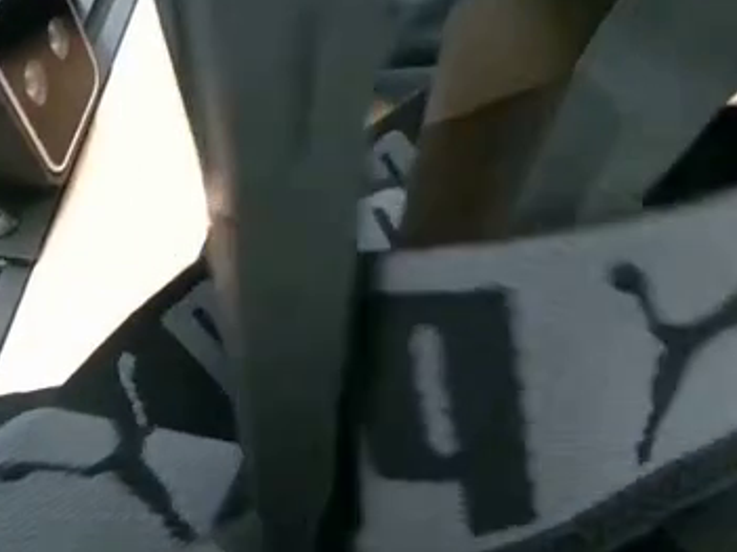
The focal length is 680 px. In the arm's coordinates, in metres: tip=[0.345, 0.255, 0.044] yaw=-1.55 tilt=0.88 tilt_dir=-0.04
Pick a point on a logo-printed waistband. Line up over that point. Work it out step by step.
Logo-printed waistband: pixel (618, 387)
Spot straight below the gripper: (478, 485)
Gap right in the image ≈ 0.006 m
Gap up in the image ≈ -0.007 m (measured in the arm's xy plane; from this camera angle, the point appears above the landing spot)
Image right, in the arm's axes = (cos(yaw), sin(yaw)) = (cos(-1.55), sin(-1.55)) = (0.021, -1.000)
Image up, in the arm's axes = (-sin(yaw), cos(yaw)) = (1.000, 0.021)
Move = gap right × image right + gap up × image up = 0.006 × (0.021, -1.000) + (-0.007) × (1.000, 0.021) = (-0.007, -0.006) m
Target = tip + move = (0.345, 0.255) + (-0.007, -0.006) = (0.338, 0.249) m
Length of the move = √((-0.007)² + (-0.006)²) = 0.009 m
Lined up before the move (within 0.02 m)? 0.009 < 0.02, so yes
